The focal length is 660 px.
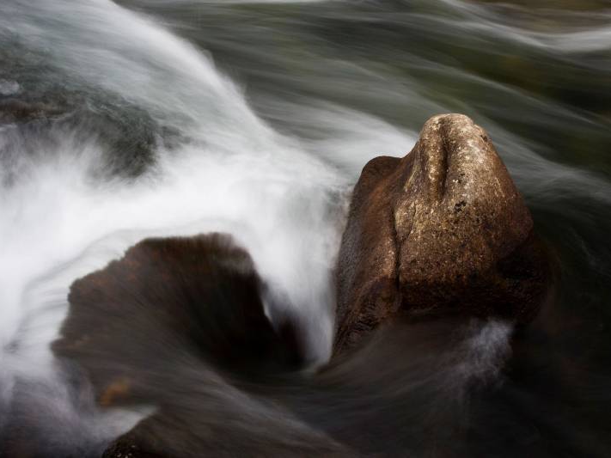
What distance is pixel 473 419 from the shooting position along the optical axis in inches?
119

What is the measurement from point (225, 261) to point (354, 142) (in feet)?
7.61

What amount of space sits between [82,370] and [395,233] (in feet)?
6.04

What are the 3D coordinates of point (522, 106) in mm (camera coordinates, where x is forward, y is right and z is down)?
(7133, 2325, -1305)

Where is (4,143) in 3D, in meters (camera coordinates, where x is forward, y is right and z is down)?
(4.37, -1.98, -0.57)

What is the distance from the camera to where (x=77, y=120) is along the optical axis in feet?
15.8

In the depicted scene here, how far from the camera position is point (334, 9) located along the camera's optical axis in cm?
916

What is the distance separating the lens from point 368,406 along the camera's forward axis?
10.2 ft

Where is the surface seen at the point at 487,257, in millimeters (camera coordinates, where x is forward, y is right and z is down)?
(3543, 968, 151)

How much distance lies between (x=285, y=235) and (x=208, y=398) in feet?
5.86

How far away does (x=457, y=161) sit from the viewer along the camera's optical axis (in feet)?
11.9

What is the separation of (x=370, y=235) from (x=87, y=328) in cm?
172

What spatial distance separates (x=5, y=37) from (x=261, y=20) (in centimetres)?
328

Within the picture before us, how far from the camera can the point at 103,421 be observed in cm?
251

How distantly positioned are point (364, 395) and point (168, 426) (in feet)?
3.46

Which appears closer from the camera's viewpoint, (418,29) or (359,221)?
(359,221)

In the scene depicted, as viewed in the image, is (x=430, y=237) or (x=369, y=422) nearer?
(x=369, y=422)

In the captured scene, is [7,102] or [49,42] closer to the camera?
[7,102]

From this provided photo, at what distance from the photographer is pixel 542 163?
5881mm

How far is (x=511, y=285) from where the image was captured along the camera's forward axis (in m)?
3.61

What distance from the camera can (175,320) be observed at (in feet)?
11.0

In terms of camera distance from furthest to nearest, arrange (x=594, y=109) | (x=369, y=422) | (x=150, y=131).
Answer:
1. (x=594, y=109)
2. (x=150, y=131)
3. (x=369, y=422)

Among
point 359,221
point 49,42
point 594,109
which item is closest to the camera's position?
point 359,221
